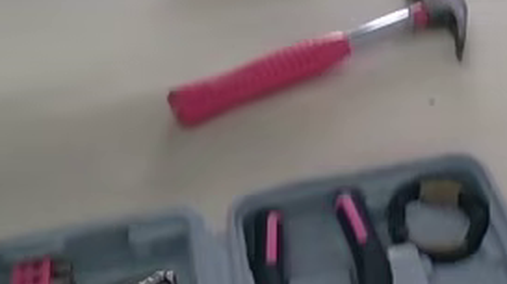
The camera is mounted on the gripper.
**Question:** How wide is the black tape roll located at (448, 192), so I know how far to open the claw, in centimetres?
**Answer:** 4.4 cm.

